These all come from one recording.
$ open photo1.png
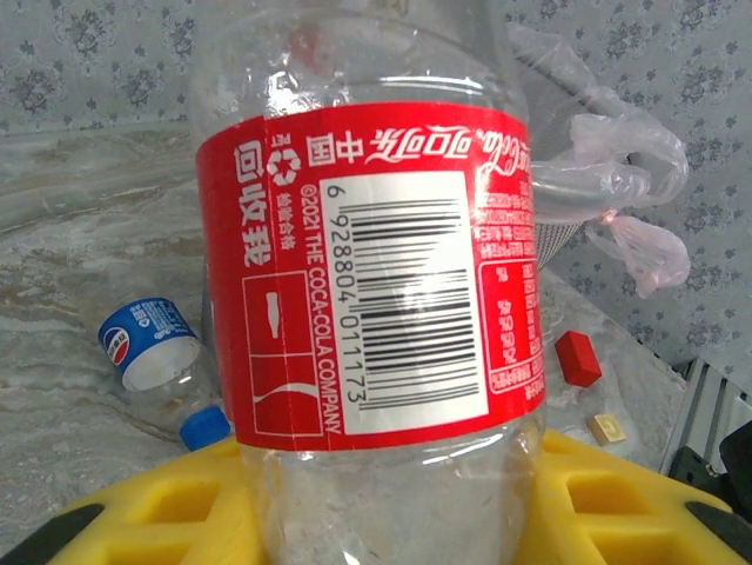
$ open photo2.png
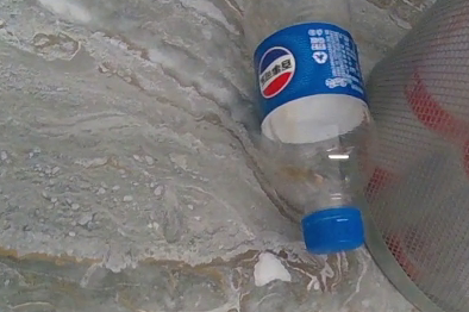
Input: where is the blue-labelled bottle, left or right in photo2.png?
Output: right
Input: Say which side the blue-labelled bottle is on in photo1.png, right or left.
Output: left
